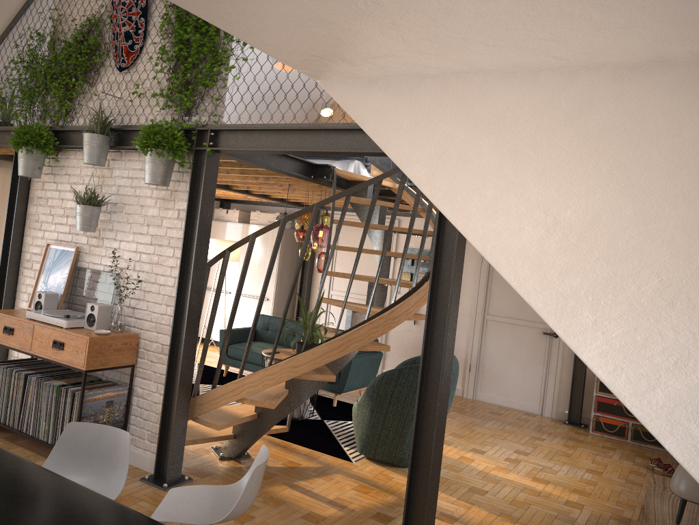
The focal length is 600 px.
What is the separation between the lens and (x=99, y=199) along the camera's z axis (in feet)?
15.4

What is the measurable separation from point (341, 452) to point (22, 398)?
2.60 metres

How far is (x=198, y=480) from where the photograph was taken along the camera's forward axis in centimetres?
434

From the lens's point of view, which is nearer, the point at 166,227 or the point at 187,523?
the point at 187,523

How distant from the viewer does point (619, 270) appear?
3.95 ft

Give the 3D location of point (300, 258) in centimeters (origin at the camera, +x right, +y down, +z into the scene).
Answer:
(-34, 15, 423)

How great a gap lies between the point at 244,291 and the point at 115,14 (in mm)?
5277

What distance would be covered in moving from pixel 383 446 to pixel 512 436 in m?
2.06

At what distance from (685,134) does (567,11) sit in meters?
0.37

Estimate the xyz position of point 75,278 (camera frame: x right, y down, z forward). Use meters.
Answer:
(-2.25, 0.34, 4.96)

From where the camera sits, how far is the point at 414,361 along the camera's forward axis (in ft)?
18.8

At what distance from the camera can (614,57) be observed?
1.20m

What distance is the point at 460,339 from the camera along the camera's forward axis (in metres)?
8.20

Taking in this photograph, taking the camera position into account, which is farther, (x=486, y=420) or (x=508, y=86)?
(x=486, y=420)

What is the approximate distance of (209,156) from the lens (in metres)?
4.26

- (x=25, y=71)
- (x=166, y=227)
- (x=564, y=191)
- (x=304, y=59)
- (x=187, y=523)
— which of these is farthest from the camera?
(x=25, y=71)

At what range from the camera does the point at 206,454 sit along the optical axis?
4.88 m

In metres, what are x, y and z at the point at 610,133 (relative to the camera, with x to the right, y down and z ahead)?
(0.53, -0.21, 1.23)

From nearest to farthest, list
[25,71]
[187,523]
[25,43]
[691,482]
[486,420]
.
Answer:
[187,523], [691,482], [25,71], [25,43], [486,420]

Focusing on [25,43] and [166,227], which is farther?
[25,43]

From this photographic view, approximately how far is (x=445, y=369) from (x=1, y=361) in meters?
3.65

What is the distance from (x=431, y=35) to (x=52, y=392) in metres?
4.17

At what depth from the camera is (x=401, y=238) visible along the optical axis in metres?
8.77
